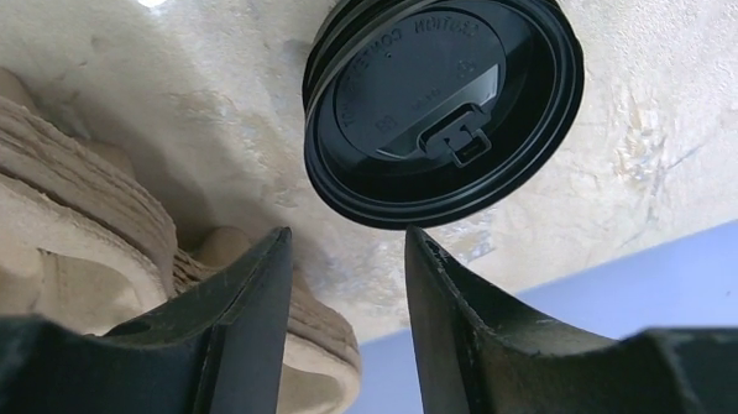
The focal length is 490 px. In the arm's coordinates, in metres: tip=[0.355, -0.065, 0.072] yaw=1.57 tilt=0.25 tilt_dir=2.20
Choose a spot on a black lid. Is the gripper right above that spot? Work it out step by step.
Black lid: at (445, 76)
Going straight down, the gripper lands at: (335, 188)
Offset right in the image ≈ 0.039 m
Offset up in the image ≈ 0.034 m
Image right, in the arm's axes = (cos(yaw), sin(yaw)) = (cos(1.57), sin(1.57)) = (0.001, 1.000)
Image up, in the arm's axes = (-sin(yaw), cos(yaw)) = (-1.000, 0.001)
Move = offset right · image right + offset up · image up = 0.039 · (0.001, 1.000) + 0.034 · (-1.000, 0.001) = (-0.034, 0.039) m
New position = tip + move = (0.355, -0.065) + (-0.034, 0.039) = (0.321, -0.026) m
Distance to move = √((-0.034)² + 0.039²) = 0.052 m
Lined up (within 0.02 m)? 0.052 ≥ 0.02, so no
